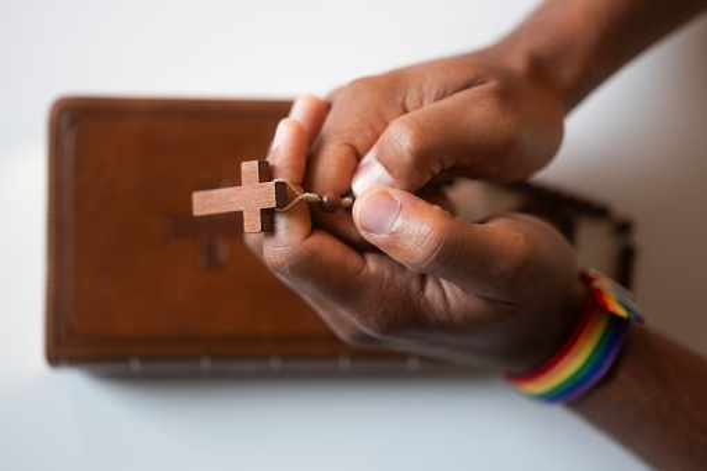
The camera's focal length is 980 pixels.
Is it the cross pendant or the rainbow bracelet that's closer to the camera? cross pendant
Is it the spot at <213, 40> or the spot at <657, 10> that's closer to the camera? spot at <657, 10>
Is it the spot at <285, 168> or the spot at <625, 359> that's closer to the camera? spot at <285, 168>
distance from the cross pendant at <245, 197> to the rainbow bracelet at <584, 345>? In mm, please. 170
